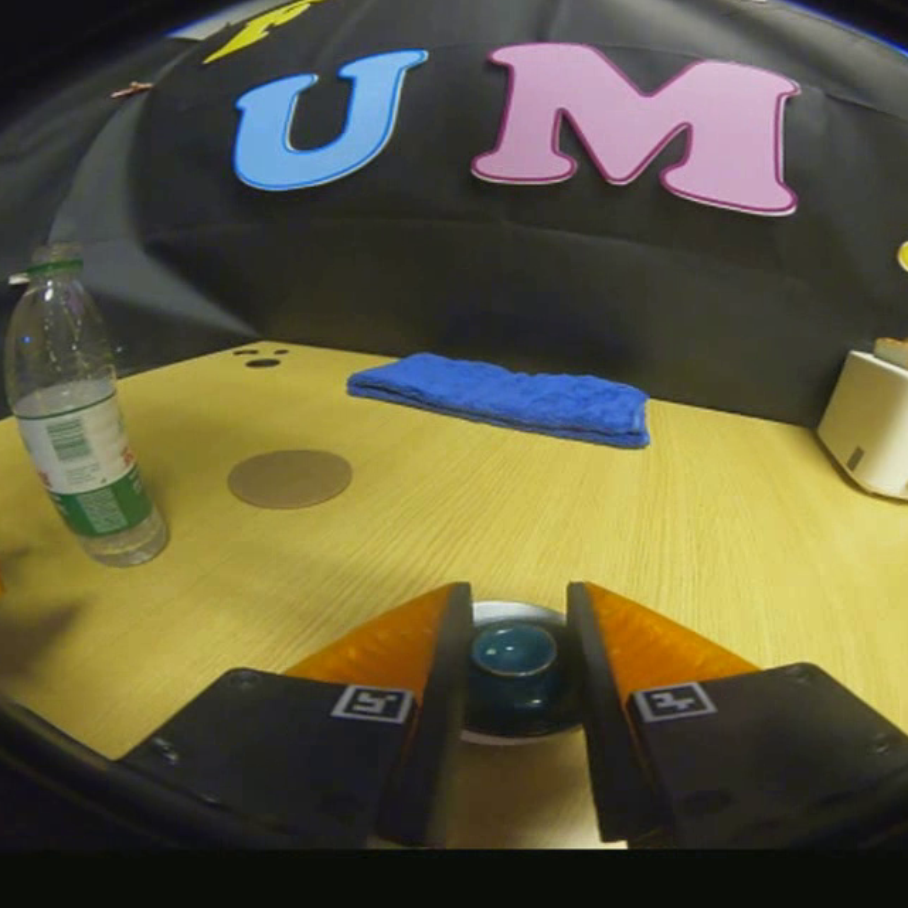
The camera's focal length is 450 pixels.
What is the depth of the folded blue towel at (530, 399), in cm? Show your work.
True size ≈ 37.6 cm
Edges: (359, 371), (646, 418)
Size in the image = √((646 - 359)² + (418 - 371)²) = 291 px
Distance = focal length × true size / size in the image = 450 × 37.6 / 291 = 58.1 cm
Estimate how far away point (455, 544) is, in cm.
29.9
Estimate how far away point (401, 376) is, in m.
0.582
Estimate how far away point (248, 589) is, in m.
0.221
